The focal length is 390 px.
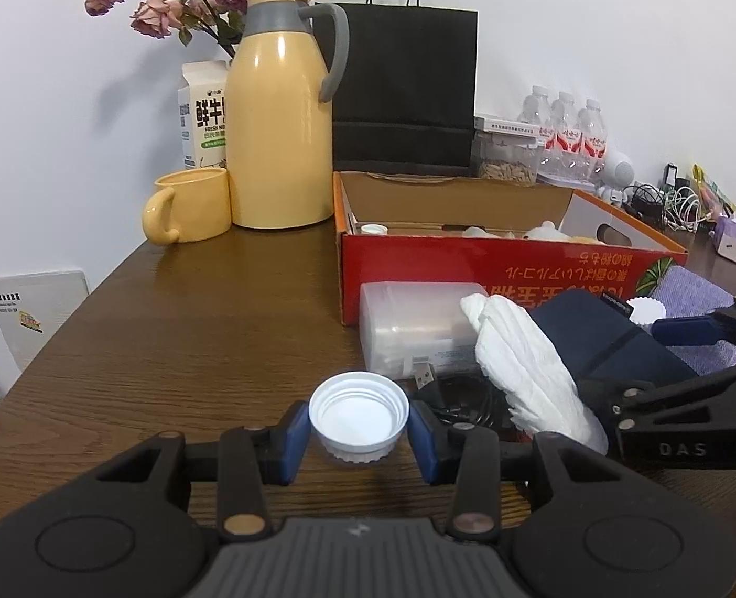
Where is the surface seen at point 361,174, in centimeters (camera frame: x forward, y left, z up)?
(44.4, 0.7, 14.6)

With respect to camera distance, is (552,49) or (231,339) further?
(552,49)

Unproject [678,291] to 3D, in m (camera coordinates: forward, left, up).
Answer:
(0.239, -0.246, 0.009)

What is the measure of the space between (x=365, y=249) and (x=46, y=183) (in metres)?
0.84

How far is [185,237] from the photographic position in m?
0.43

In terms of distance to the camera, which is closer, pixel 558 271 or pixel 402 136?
pixel 558 271

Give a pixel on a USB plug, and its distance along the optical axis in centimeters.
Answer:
(428, 383), 20.8 centimeters

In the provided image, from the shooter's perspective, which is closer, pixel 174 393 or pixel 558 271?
pixel 174 393

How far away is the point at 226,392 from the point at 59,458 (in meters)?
0.11

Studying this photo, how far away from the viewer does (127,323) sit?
0.28 m

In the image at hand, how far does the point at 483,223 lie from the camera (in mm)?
486

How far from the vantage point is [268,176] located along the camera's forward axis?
0.44 m

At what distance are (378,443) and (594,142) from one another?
0.75 meters

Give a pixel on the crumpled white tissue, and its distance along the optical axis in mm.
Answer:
[526,361], 181 mm

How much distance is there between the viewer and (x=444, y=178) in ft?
1.49

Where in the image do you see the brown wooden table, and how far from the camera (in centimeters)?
(179, 341), 26.1 centimeters

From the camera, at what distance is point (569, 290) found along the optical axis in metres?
0.26

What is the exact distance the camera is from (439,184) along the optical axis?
1.503 ft

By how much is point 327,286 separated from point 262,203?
17.8 cm

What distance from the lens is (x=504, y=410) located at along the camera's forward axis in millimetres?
183

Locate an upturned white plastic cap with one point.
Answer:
(358, 423)

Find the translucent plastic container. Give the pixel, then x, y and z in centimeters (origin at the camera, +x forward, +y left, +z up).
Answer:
(415,325), at (21.5, -2.6, -1.4)

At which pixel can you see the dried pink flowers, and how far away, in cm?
(163, 8), 34.0 cm
